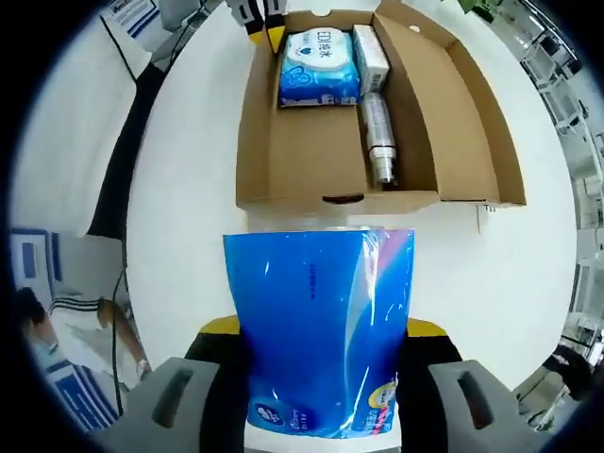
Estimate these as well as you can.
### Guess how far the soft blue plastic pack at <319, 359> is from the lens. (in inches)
2.8 in

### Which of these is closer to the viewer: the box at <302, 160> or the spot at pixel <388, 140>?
The spot at pixel <388, 140>

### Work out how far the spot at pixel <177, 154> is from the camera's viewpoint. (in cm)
23.2 cm

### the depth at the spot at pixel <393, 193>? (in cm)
12.7 cm

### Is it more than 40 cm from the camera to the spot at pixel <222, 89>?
No

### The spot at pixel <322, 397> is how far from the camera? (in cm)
6.8 cm

